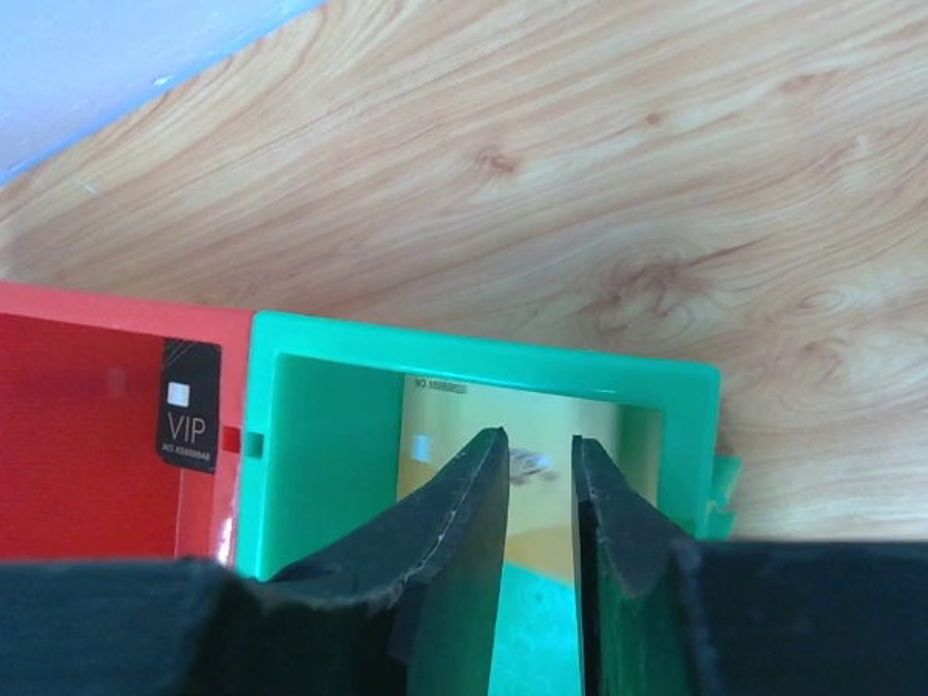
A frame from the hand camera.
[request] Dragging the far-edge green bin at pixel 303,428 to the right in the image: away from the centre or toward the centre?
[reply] Toward the centre
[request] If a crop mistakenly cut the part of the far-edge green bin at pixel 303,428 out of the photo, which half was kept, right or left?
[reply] Right
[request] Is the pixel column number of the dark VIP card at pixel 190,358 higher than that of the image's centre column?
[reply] No
